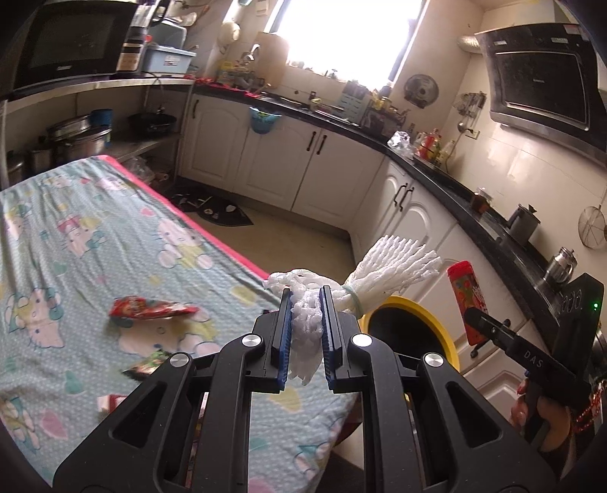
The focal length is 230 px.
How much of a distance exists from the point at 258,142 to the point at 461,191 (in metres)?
1.137

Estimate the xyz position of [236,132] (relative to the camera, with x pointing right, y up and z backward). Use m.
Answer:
(-0.401, 0.655, -1.265)

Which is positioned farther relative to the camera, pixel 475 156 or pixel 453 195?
pixel 475 156

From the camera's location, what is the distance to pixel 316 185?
4.742ft

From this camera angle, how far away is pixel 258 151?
1332mm

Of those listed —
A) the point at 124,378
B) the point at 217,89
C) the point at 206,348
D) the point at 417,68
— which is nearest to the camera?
the point at 124,378

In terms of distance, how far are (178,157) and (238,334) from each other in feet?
4.816

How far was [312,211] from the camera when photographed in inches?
61.14

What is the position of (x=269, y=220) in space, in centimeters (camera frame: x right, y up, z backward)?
(-22.4, 14.1, -155.9)

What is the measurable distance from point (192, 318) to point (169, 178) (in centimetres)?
139.1

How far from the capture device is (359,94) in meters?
1.554

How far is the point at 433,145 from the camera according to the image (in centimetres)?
136.8

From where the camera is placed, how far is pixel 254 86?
57.15 inches

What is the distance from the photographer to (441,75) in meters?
1.347

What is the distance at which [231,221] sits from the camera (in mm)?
1405

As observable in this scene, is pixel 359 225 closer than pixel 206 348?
No

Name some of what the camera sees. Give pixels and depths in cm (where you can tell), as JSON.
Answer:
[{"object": "yellow-rimmed trash bin", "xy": [417, 307], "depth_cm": 50.1}, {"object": "Hello Kitty cloth", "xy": [76, 235]}, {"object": "white foam fruit net", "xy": [387, 262]}, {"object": "dark mat", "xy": [213, 207], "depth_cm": 141.9}]

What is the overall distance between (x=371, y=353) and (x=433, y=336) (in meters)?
0.533
